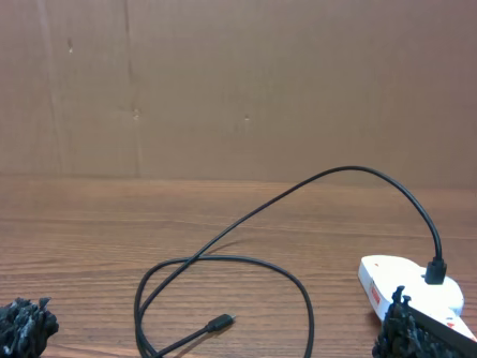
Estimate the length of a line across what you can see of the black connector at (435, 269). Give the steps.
Physical size ≈ 2.4 cm
Edge pixels: (433, 285), (437, 258)
Apparent size = √((437 - 433)² + (285 - 258)²) = 27 px
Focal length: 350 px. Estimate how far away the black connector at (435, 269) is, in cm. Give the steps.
Distance = focal length × physical size / apparent size = 350 × 2.4 / 27 = 31.1 cm
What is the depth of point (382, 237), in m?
0.47
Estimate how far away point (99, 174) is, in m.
0.65
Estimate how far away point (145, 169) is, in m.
0.64
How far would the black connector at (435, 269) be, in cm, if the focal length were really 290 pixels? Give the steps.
Distance = focal length × physical size / apparent size = 290 × 2.4 / 27 = 25.8 cm
